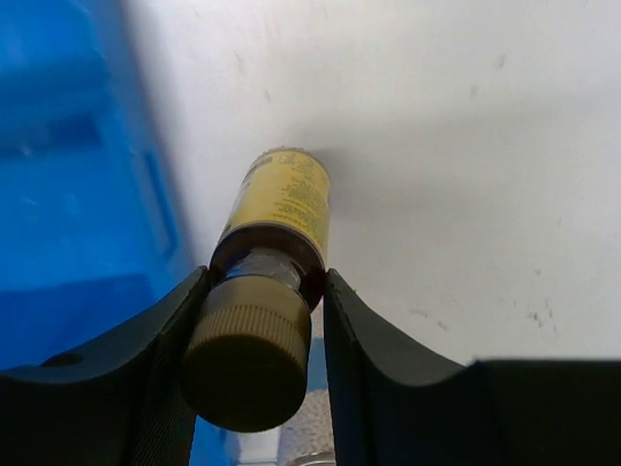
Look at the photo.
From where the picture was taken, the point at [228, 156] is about 30.1 centimetres away.
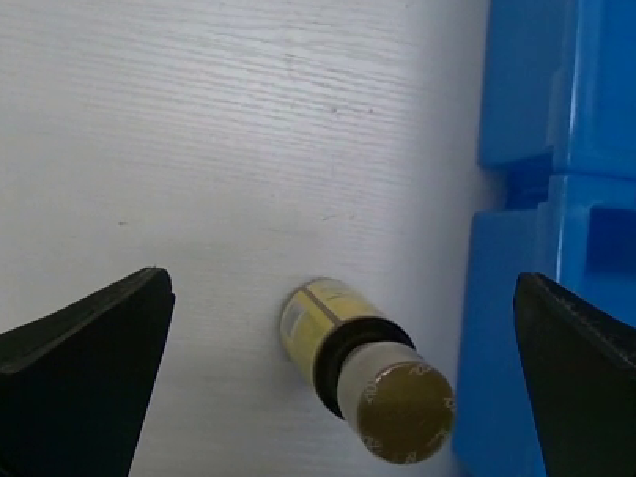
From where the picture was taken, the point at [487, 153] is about 30.8 centimetres away.
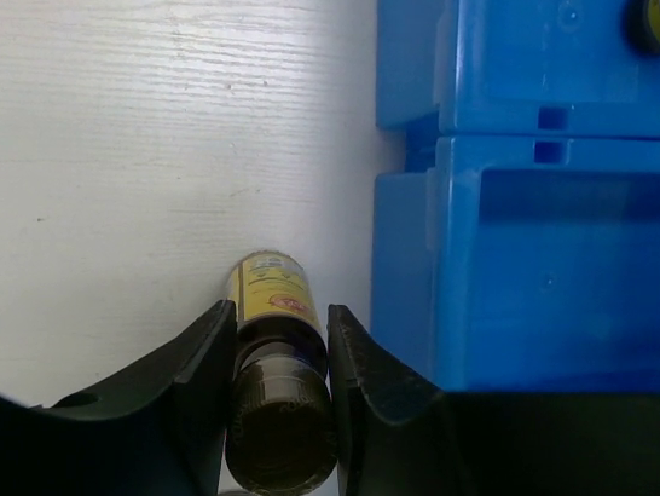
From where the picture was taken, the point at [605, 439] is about 3.3 centimetres away.
